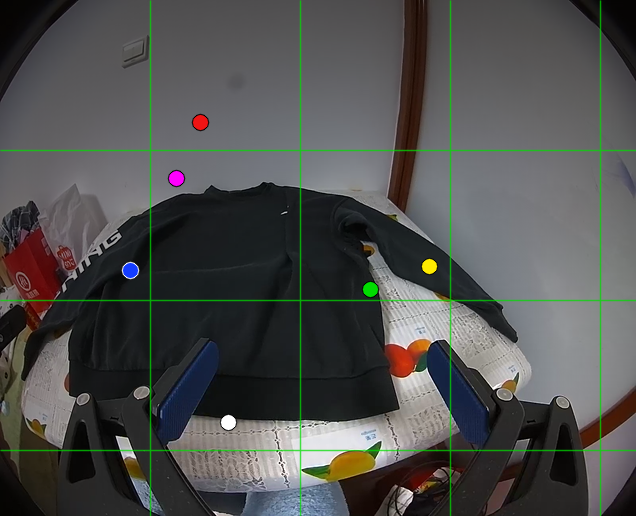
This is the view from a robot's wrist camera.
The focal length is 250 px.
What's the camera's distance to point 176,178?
22.4 inches

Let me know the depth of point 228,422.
8.2 inches

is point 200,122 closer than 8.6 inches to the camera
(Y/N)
N

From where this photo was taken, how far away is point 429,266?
17.0 inches

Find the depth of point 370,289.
13.8 inches

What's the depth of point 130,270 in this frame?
14.0 inches

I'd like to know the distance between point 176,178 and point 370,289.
23.9 inches

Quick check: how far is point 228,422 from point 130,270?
13.4 inches

